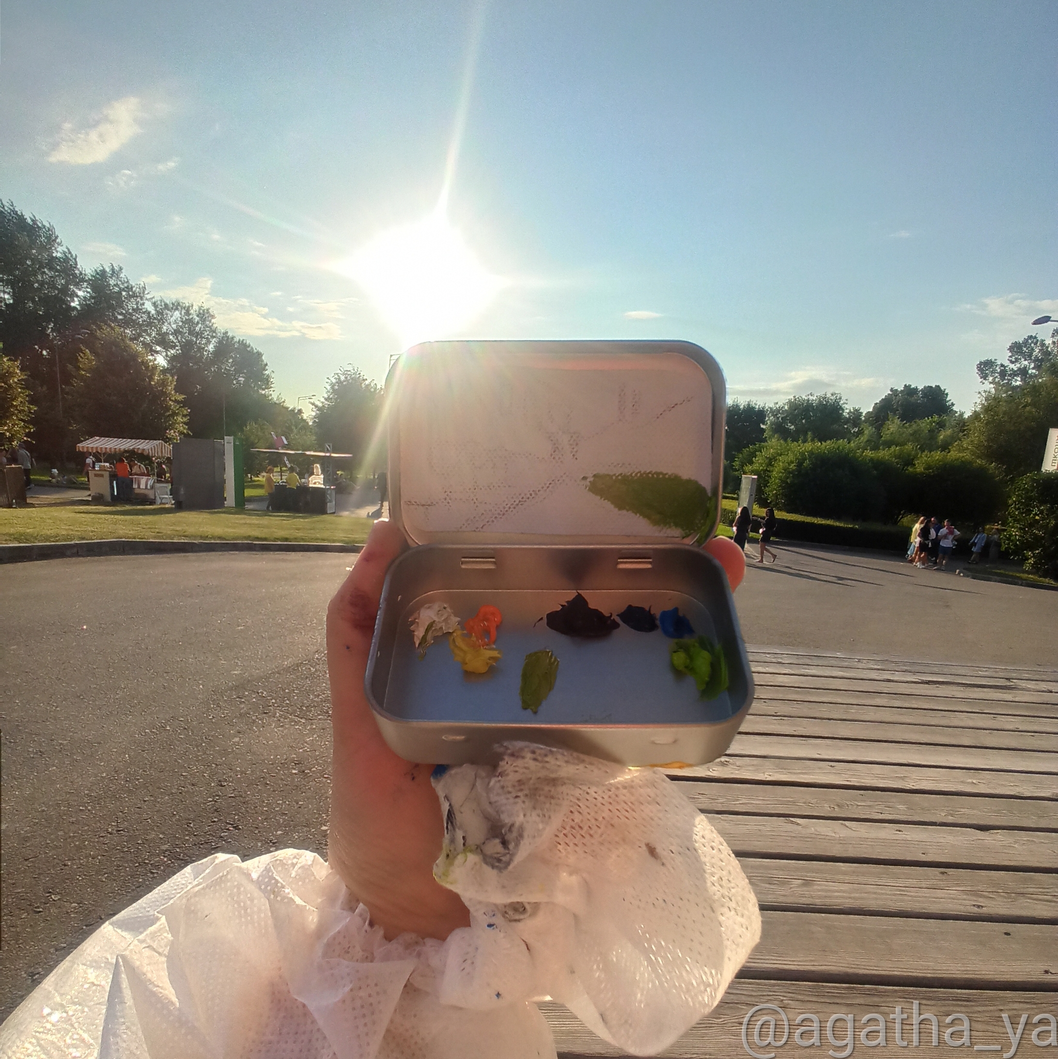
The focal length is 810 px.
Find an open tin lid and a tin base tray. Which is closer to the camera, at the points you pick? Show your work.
Open tin lid: at (555, 443), depth: about 22.6 cm
Tin base tray: at (592, 672), depth: about 20.2 cm
Comparison: 20.2 < 22.6
Closer to the camera: tin base tray
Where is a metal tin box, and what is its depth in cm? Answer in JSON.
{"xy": [549, 539], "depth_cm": 23.0}
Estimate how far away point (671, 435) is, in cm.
22.3
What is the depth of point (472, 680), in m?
0.201
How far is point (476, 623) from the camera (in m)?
0.213
